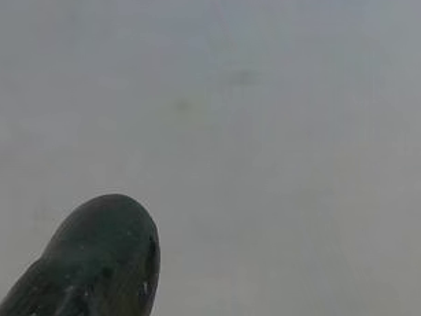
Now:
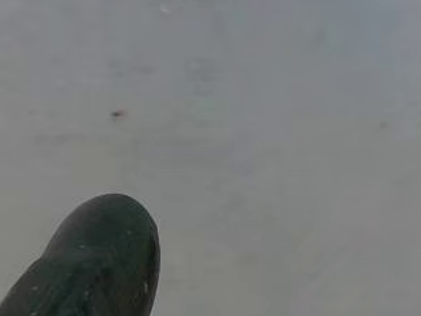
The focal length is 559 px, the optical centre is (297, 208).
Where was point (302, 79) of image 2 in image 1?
[68, 69]
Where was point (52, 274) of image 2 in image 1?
on the gripper
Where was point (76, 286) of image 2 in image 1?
on the gripper
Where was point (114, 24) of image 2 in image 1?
out of view
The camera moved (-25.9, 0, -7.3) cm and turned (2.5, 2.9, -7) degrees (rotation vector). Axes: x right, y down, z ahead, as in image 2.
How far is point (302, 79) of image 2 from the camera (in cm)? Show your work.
Match in image 1: (68, 69)
Lens distortion: small
Without the rotation = (68, 69) rotated by (-2.5, -2.9, 7) degrees = (55, 63)
Disparity in x = 55 - 302 = -247 px
Pixels from centre = 55 - 297 = -242 px
Depth = (focal length * move right - pixels from centre * move ahead) / disparity = (559 * (-25.9) - (-242) * (-7.3)) / (-247) = (-14478.1 - 1766.6) / (-247) = -16244.7 / (-247) = 65.8 cm
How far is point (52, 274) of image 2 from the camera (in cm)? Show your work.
Match in image 1: it moves with the camera, so can't triangulate
Depth: about 7.3 cm
